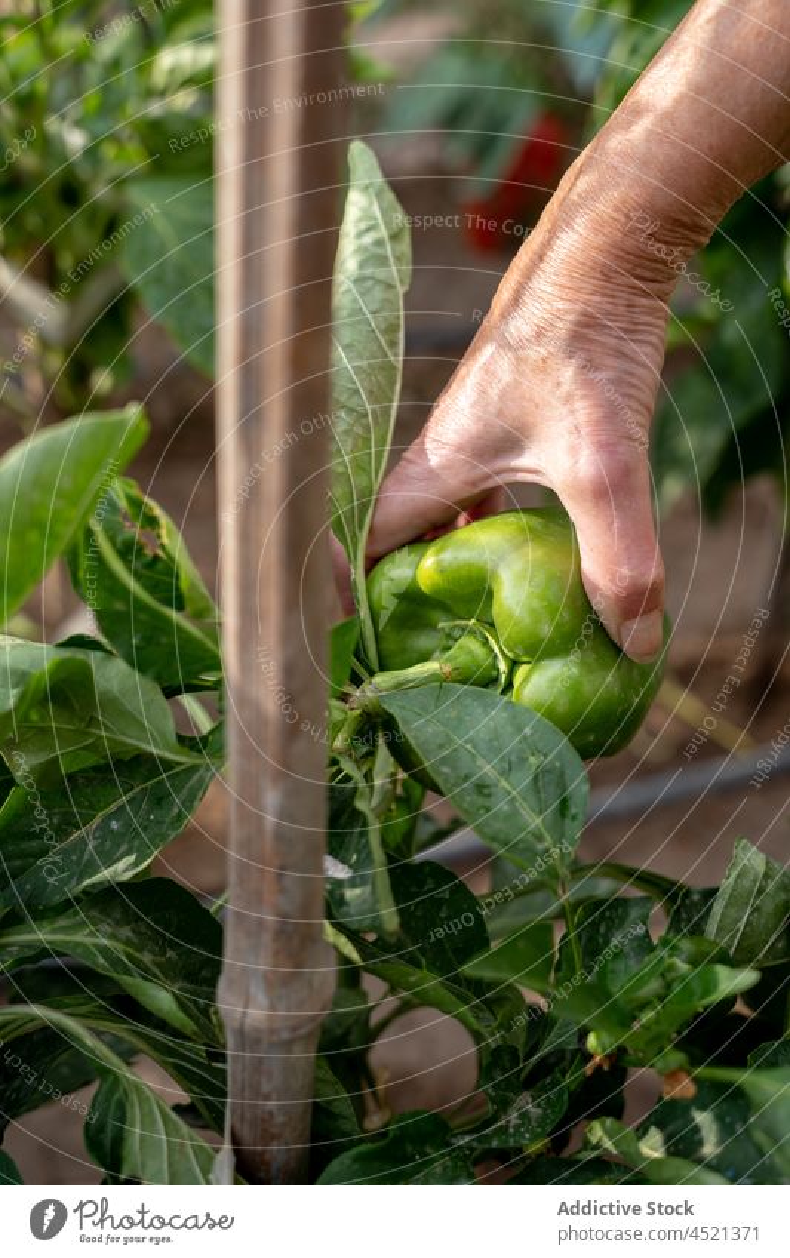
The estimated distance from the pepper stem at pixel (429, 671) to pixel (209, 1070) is 12.3 cm.
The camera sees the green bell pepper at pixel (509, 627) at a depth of 55.7 cm.
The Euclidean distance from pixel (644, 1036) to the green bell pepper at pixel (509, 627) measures 11.2 cm.
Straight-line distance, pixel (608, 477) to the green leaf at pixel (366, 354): 7.8 cm.
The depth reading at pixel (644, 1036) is 53.1 cm.
